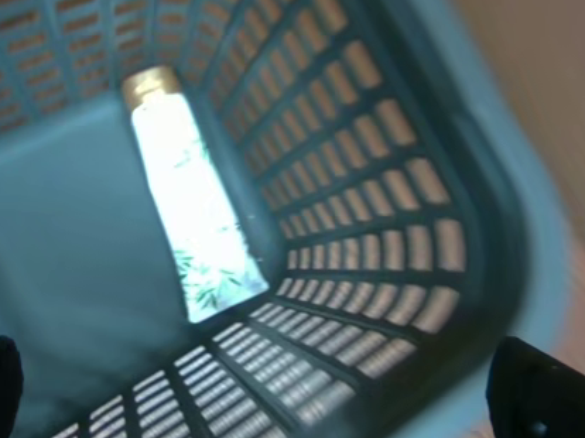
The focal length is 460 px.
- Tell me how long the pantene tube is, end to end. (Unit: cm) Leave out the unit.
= 21.1
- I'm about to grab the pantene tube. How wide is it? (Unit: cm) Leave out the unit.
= 5.7
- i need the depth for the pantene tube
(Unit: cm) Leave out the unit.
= 38.6
